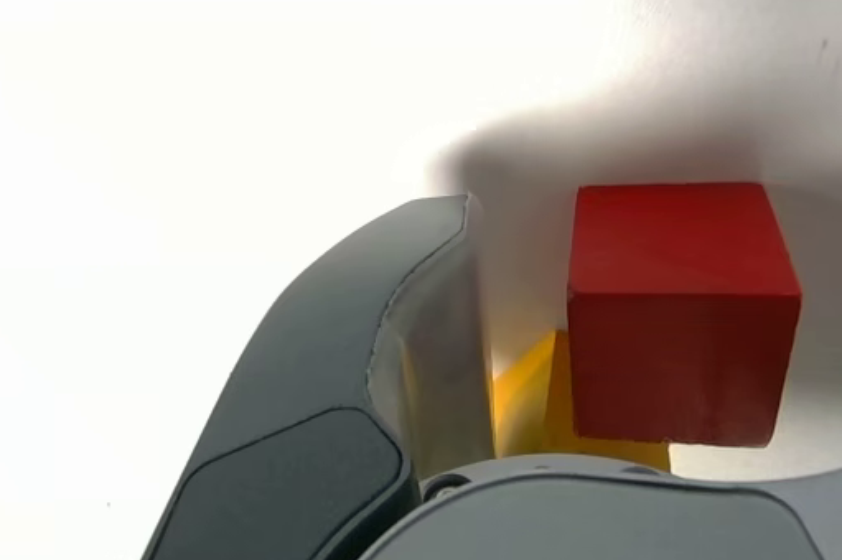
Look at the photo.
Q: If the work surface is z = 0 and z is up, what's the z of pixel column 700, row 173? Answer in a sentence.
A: It's 0.0cm up.
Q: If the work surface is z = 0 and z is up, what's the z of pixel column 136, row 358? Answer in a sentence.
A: Its height is 0.0cm.
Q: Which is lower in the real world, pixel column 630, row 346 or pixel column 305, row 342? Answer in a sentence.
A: Pixel column 630, row 346 is lower.
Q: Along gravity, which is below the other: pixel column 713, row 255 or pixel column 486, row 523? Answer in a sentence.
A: Pixel column 713, row 255 is lower.
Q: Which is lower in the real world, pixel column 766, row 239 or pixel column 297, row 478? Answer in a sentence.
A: Pixel column 766, row 239 is lower.
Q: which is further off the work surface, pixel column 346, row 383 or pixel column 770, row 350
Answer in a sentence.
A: Pixel column 346, row 383 is higher.
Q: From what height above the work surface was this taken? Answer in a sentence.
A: It's 13.1cm up.
